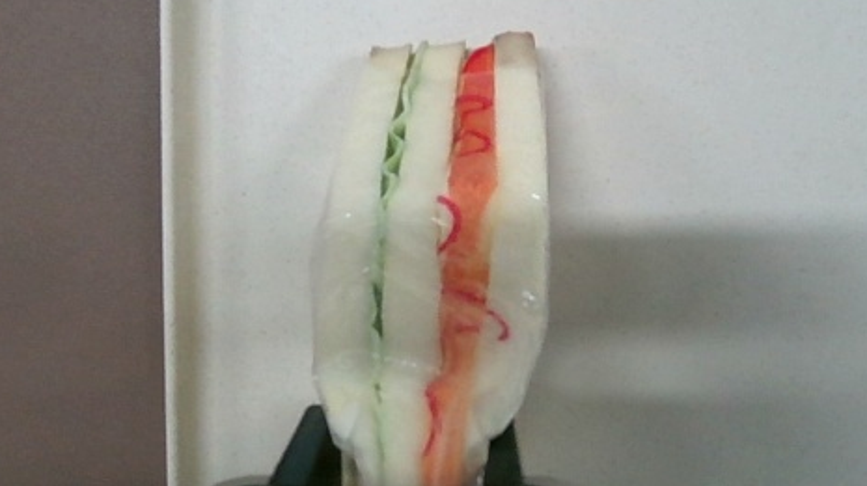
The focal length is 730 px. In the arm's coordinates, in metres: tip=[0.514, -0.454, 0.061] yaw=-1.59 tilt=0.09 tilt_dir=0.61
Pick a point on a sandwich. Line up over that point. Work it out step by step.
Sandwich: at (437, 239)
Going straight down, the gripper lands at: (412, 443)
Offset right in the picture ~ 0.009 m
Offset up in the picture ~ 0.050 m
Picture right, in the arm's axes = (cos(yaw), sin(yaw)) = (cos(-1.59), sin(-1.59)) = (-0.019, -1.000)
Picture up, in the arm's axes = (-sin(yaw), cos(yaw)) = (1.000, -0.019)
Move = offset right * picture right + offset up * picture up = 0.009 * (-0.019, -1.000) + 0.050 * (1.000, -0.019) = (0.050, -0.010) m
Target = tip + move = (0.514, -0.454) + (0.050, -0.010) = (0.564, -0.464) m
Distance to move = sqrt(0.050**2 + (-0.010)**2) = 0.051 m
Lined up to begin with (within 0.02 m)? 0.051 >= 0.02, so no
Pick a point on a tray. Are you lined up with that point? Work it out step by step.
Tray: at (757, 15)
Going straight down, the gripper lands at: (412, 443)
Offset right in the picture ~ 0.095 m
Offset up in the picture ~ 0.103 m
Picture right, in the arm's axes = (cos(yaw), sin(yaw)) = (cos(-1.59), sin(-1.59)) = (-0.019, -1.000)
Picture up, in the arm's axes = (-sin(yaw), cos(yaw)) = (1.000, -0.019)
Move = offset right * picture right + offset up * picture up = 0.095 * (-0.019, -1.000) + 0.103 * (1.000, -0.019) = (0.101, -0.097) m
Target = tip + move = (0.514, -0.454) + (0.101, -0.097) = (0.615, -0.551) m
Distance to move = sqrt(0.101**2 + (-0.097)**2) = 0.140 m
Lined up (within 0.02 m)? 0.140 >= 0.02, so no
